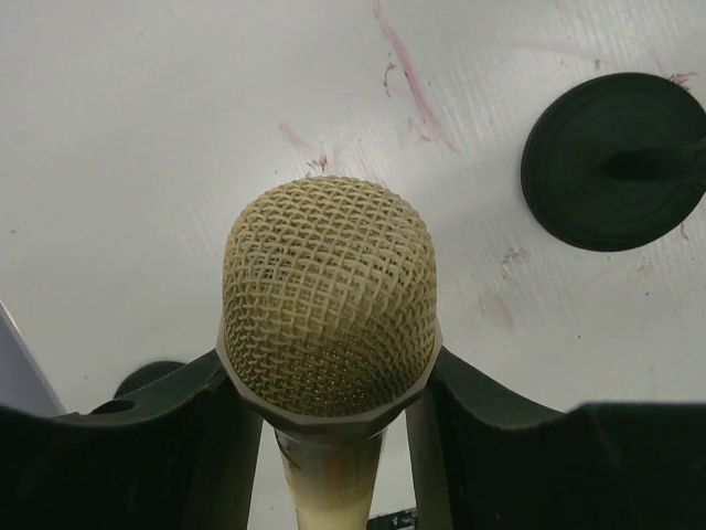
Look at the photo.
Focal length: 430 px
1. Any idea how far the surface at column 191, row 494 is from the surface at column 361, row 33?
290 mm.
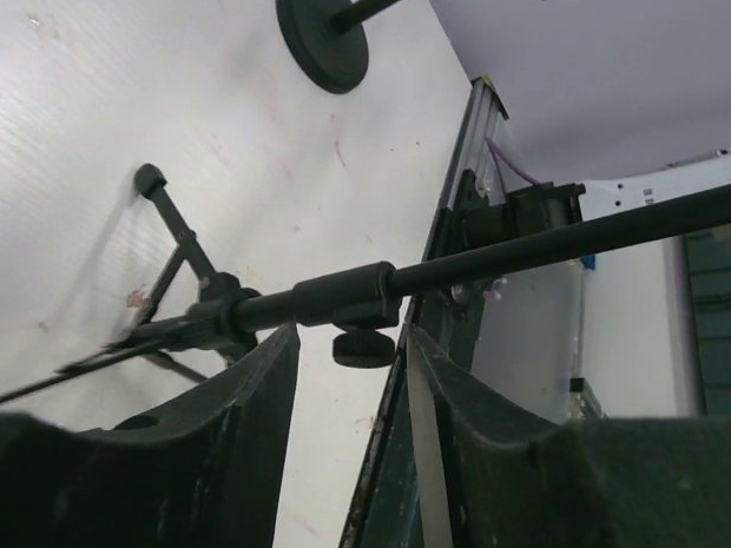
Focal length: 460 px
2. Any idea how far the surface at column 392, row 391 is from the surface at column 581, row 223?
329 mm.
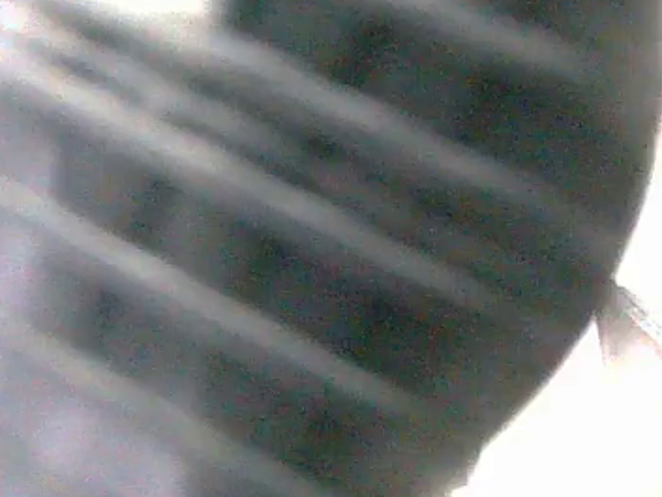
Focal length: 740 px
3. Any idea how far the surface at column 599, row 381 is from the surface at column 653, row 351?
341 mm.
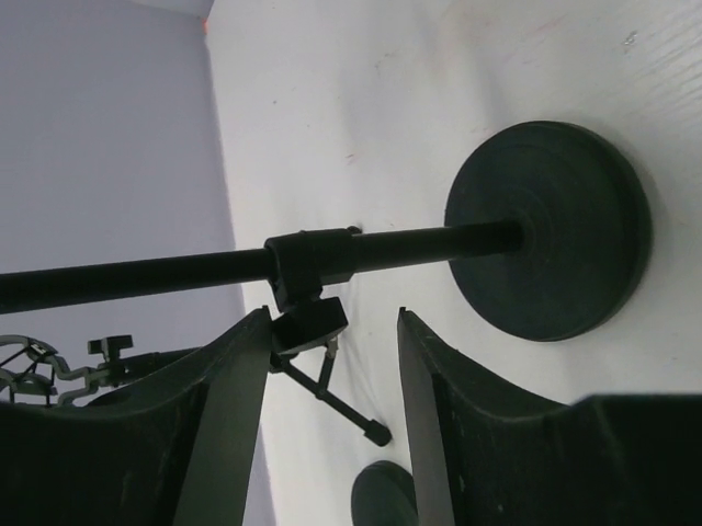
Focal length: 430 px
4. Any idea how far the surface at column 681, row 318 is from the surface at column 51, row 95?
722 mm.
